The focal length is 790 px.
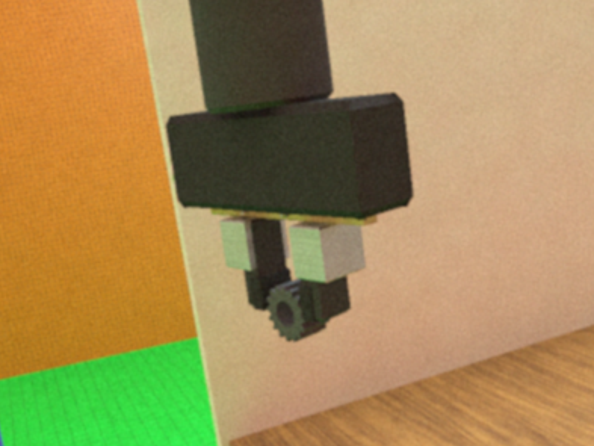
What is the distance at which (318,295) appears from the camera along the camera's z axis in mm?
411

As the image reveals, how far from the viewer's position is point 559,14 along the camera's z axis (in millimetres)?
1112

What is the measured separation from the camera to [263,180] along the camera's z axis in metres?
0.411

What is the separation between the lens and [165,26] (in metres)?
0.914

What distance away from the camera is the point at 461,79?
1065 mm

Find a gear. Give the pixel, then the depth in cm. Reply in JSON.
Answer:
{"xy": [290, 313], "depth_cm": 44.9}

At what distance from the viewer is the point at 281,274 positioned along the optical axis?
456mm

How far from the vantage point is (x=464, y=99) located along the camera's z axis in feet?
3.512

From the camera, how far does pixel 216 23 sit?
15.26 inches
